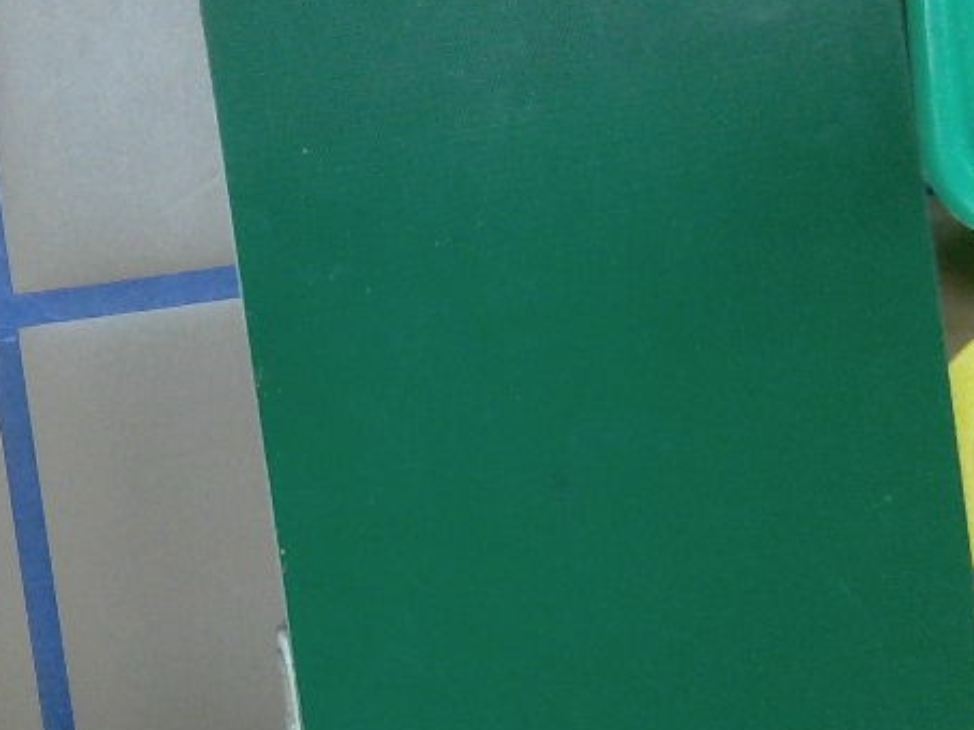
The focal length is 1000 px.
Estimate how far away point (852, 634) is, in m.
0.214
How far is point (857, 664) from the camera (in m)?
0.215
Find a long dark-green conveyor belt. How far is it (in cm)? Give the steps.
Location: (571, 166)
Endpoints: (267, 444), (942, 360)
Span in the image = sqrt((942 - 267)**2 + (444 - 360)**2) = 680 px
True span ~ 14.6 cm
Distance = focal length * true span / span in the image = 1000 * 14.6 / 680 = 21.5 cm
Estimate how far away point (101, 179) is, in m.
0.302
